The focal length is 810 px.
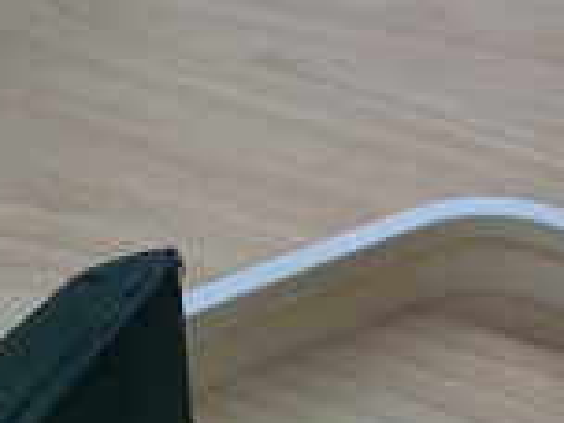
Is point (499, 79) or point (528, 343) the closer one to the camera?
point (528, 343)

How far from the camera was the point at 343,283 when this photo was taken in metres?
0.18

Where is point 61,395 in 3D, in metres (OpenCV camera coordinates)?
(-0.018, 0.016, 0.072)

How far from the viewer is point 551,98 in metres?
0.27

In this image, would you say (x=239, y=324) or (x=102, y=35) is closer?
(x=239, y=324)

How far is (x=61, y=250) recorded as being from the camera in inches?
9.11

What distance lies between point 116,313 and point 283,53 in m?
0.22

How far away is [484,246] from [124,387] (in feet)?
0.40

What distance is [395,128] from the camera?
0.26m

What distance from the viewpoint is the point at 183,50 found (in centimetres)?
30.4

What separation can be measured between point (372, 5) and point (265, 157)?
0.10 m

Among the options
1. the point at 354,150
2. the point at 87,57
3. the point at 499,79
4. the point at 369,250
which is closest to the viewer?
the point at 369,250

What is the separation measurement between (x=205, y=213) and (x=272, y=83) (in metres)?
0.07

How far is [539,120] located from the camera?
25.7 centimetres

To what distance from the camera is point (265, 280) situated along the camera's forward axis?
6.68 inches

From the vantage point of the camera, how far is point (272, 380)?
0.628 ft

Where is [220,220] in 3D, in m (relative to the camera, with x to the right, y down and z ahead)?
(-0.016, 0.003, 0.234)
